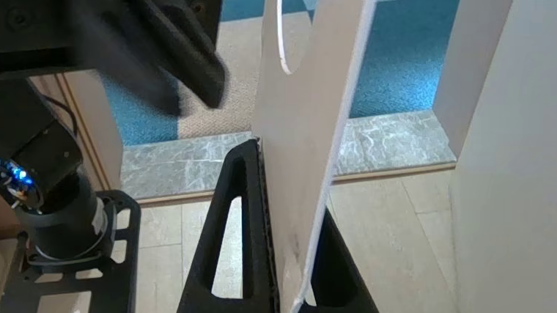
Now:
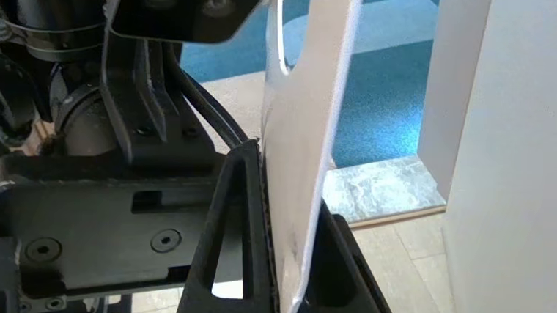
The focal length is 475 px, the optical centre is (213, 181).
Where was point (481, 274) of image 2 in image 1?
[486, 230]
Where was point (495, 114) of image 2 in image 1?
[520, 67]
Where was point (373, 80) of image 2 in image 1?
[393, 32]
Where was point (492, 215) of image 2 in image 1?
[504, 171]
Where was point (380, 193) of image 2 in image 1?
[390, 146]
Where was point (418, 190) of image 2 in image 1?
[430, 145]
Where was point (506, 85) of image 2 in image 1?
[536, 36]
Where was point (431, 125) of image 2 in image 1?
[449, 79]
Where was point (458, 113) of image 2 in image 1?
[480, 67]
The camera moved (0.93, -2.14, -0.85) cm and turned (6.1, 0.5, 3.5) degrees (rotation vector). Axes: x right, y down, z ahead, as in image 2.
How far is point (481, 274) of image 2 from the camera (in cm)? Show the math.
Same point in image 1: (486, 230)
Lens distortion: small
Without the rotation = (486, 230) rotated by (-6.1, -0.5, -3.5) degrees = (489, 265)
Disparity in y = 265 − 274 = -9 px, too small to triangulate
Depth by eye ≈ 90.3 cm
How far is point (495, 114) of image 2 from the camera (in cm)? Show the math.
Same point in image 1: (520, 67)
Lens distortion: too large to triangulate
Depth by eye ≈ 84.8 cm
